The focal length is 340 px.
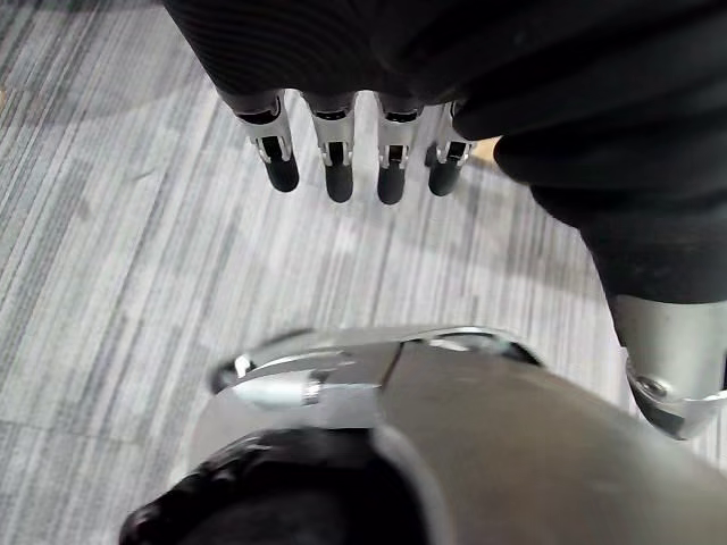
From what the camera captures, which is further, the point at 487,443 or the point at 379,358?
the point at 379,358

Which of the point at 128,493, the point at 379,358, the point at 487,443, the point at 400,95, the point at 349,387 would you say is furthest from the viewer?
the point at 128,493

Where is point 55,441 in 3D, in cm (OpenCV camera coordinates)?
(-38.9, 19.3, 41.7)

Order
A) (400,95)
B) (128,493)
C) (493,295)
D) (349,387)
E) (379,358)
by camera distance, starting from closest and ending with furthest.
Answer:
(400,95), (349,387), (379,358), (128,493), (493,295)

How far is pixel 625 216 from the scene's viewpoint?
0.305 ft

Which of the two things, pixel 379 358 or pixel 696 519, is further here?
pixel 379 358

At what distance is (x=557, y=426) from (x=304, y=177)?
512 millimetres

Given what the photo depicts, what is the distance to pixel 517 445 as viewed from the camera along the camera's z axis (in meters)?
0.127

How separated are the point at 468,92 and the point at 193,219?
51.4 cm

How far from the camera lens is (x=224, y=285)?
49.5 cm

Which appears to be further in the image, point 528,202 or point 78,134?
point 528,202

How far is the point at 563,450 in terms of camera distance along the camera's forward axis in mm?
124

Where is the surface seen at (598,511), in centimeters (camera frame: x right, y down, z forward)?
(6.6, 6.7, 10.1)

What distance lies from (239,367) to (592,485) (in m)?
0.457

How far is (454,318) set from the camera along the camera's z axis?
59.0 cm

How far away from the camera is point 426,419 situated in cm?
14.7

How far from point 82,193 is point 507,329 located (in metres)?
0.683

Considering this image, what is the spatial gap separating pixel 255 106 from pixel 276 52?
0.027 meters

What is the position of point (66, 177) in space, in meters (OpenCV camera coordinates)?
(-0.414, -0.143, 0.464)

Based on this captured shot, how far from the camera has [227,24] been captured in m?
0.068

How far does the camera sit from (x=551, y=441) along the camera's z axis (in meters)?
0.128

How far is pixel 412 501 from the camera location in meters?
0.118

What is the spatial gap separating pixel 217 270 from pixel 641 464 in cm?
50.0
